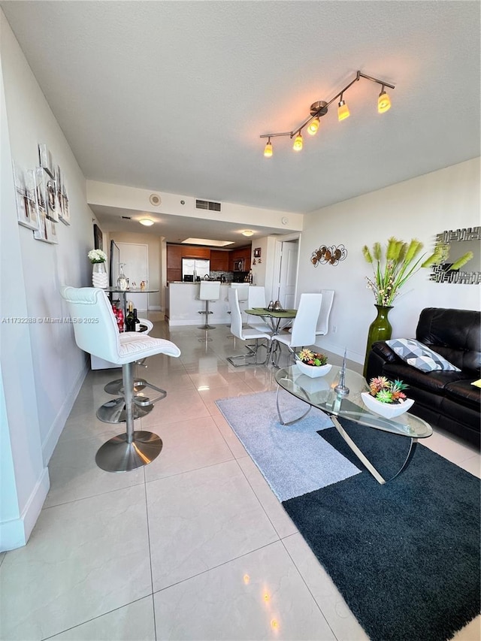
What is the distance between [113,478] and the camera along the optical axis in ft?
5.08

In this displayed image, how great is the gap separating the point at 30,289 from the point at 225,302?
5090 mm

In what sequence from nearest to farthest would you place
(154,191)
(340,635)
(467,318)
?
(340,635), (467,318), (154,191)

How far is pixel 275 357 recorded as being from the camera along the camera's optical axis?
4031 millimetres

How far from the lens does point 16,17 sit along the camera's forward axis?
52.0 inches

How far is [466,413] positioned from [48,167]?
370 centimetres

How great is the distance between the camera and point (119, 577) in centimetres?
105

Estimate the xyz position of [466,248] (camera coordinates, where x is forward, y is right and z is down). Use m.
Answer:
(2.76, 2.53, -0.81)

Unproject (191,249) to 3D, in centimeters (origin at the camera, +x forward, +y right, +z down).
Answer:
(798, -159, -228)

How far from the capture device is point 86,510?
1330 millimetres

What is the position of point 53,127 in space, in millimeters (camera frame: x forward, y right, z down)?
(2102, -1589, -1643)

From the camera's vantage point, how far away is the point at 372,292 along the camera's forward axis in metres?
3.81

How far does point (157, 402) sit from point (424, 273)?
352cm

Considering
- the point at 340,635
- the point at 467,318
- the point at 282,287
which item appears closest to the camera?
the point at 340,635

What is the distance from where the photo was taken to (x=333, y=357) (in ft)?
13.8

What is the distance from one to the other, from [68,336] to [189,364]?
1.58 meters

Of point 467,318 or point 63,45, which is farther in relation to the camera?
point 467,318

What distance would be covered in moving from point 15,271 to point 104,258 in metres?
2.02

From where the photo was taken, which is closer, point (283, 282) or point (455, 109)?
point (455, 109)

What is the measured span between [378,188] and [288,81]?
8.38 ft

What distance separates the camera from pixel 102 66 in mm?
1631

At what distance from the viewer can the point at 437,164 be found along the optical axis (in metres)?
2.80

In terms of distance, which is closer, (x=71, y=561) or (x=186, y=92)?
(x=71, y=561)
